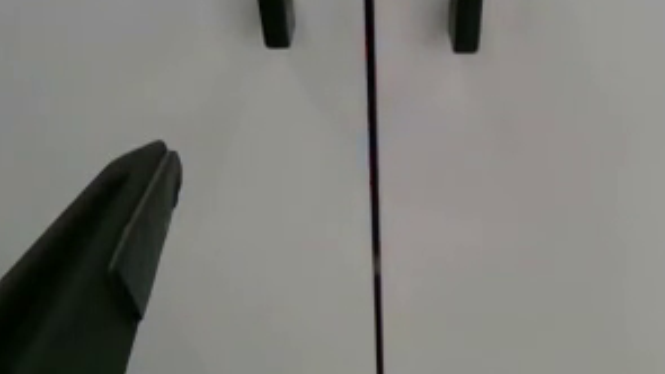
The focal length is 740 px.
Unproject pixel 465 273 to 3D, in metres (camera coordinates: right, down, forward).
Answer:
(0.082, 0.053, 0.446)

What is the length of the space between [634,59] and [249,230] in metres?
0.225

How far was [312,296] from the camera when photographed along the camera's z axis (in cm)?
46.3

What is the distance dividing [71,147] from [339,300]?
182mm

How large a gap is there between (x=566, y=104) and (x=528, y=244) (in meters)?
0.103

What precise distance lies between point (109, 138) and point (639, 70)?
0.261 meters

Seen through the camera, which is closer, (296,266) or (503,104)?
(503,104)

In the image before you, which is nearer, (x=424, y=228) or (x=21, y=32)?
(x=21, y=32)

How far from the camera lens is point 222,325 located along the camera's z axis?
483mm

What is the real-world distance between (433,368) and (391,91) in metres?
0.240

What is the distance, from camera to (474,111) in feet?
1.187

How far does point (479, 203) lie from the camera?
405mm

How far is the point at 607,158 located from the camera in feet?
1.247

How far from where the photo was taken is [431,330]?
486 mm

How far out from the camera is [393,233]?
0.422 m

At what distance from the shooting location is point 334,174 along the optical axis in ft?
1.287

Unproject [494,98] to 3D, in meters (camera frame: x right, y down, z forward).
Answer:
(0.080, -0.043, 0.356)

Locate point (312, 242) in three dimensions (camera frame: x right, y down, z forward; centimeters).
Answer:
(-1.1, 3.2, 42.9)

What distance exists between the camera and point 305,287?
1.496 feet

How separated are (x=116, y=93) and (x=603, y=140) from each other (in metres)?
0.243
